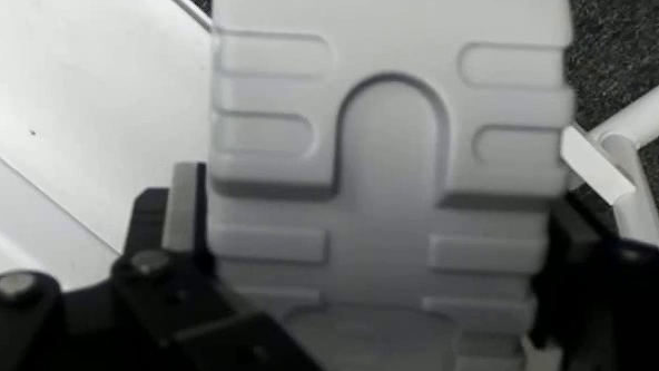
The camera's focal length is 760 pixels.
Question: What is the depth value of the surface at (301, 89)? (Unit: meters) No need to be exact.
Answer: Maybe 0.13 m.

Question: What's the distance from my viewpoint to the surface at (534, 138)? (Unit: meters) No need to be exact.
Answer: The surface at (534, 138) sits about 0.14 m away.

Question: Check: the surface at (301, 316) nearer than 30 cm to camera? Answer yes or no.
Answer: Yes

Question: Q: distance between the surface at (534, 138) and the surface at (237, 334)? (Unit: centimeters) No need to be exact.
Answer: About 6 cm apart.

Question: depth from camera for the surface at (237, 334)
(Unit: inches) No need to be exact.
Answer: I'd estimate 4 in.

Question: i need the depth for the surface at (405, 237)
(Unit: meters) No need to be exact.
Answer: The depth is 0.14 m.

